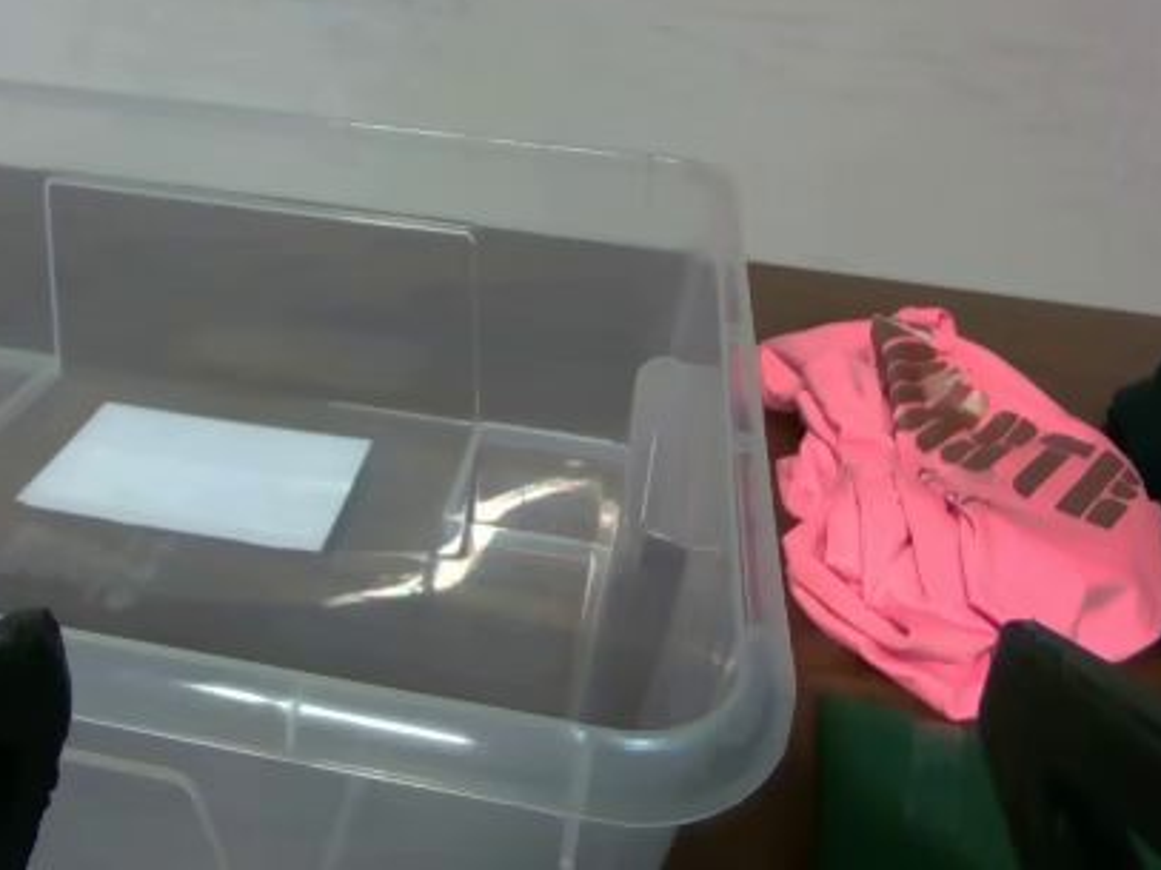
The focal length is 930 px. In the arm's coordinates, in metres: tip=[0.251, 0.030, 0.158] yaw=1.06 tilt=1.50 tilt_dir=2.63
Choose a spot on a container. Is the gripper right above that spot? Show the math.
Container: at (423, 614)
Spot straight below the gripper: below the image
Error right in the image ≈ -0.032 m
Error up in the image ≈ 0.174 m
Image right, in the arm's axes = (cos(yaw), sin(yaw)) = (cos(1.06), sin(1.06)) = (0.489, 0.872)
Image up, in the arm's axes = (-sin(yaw), cos(yaw)) = (-0.872, 0.489)
Move = error right · image right + error up · image up = -0.032 · (0.489, 0.872) + 0.174 · (-0.872, 0.489) = (-0.167, 0.057) m
Target = tip + move = (0.251, 0.030) + (-0.167, 0.057) = (0.084, 0.087) m
Length of the move = √((-0.167)² + 0.057²) = 0.176 m
Lined up (within 0.02 m)? 0.176 ≥ 0.02, so no
